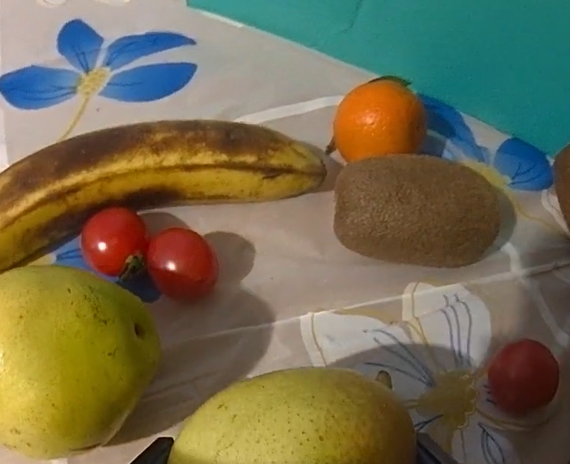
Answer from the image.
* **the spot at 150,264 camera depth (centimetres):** 19.7
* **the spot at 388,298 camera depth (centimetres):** 21.7
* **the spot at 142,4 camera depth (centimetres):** 32.3
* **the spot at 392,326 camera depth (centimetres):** 21.0
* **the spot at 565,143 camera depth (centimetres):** 26.8
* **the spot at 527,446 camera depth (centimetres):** 18.5
